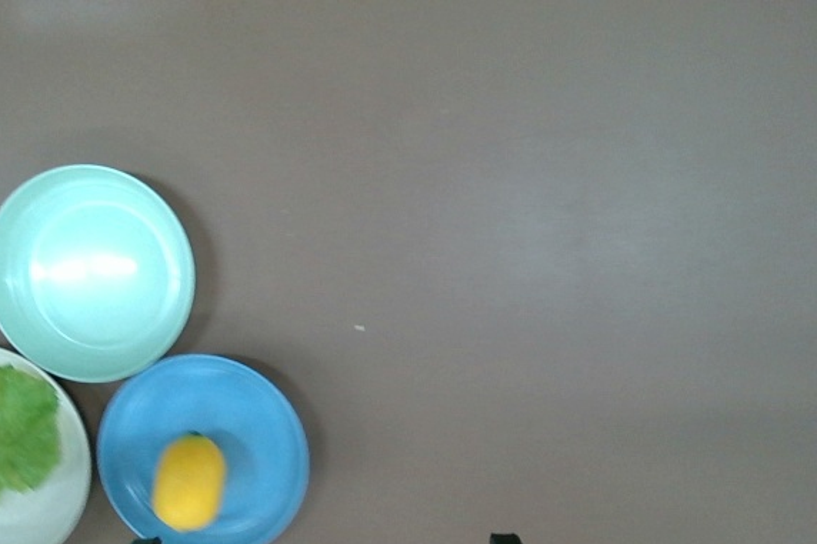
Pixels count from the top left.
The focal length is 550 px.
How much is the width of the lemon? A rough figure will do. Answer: approximately 59 millimetres
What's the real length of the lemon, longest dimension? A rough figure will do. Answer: approximately 85 millimetres
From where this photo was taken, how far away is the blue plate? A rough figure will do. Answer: approximately 522 millimetres
